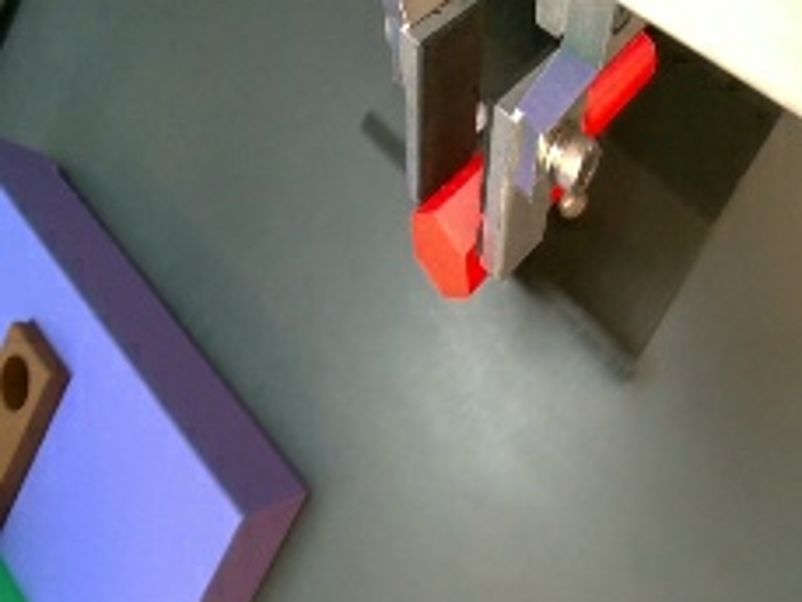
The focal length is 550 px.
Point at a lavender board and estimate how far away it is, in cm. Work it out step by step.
Location: (148, 519)
Endpoints: (40, 453), (278, 453)
Size in the image = 278 - 40 = 238 px
Actual size ≈ 10.5 cm
Depth = focal length * actual size / size in the image = 550 * 10.5 / 238 = 24.3 cm
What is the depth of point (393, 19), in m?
0.13
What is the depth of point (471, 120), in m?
0.15
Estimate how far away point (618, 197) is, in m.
0.22
